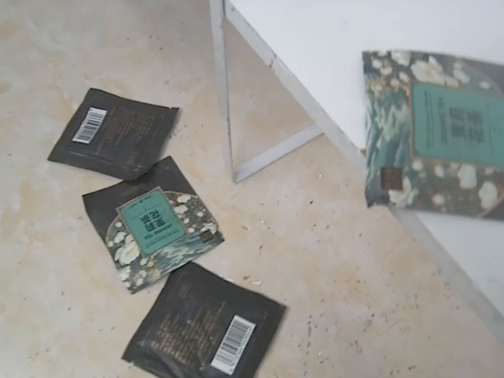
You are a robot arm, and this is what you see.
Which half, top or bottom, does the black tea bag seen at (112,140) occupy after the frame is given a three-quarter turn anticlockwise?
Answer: top
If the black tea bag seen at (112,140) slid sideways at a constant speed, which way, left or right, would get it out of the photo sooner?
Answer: left
